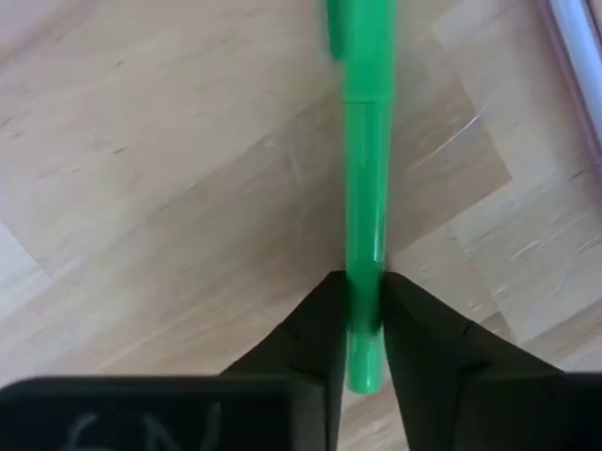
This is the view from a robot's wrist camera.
Is the green pen seen at 364,150 more than 4 centimetres from where the picture was taken? Yes or no?
=> yes
Need depth of the spot at 63,251 from the camera. Spell it out.
=> ten centimetres
Report the point-to-point distance between the green pen seen at 364,150 and the pinkish pen seen at 600,114. Spell it out.
=> five centimetres
Let me know the depth of the pinkish pen seen at 600,114. Spell it out.
=> eight centimetres
What's the straight distance from the spot at 184,38 over to the spot at 390,132? Spell it out.
=> five centimetres
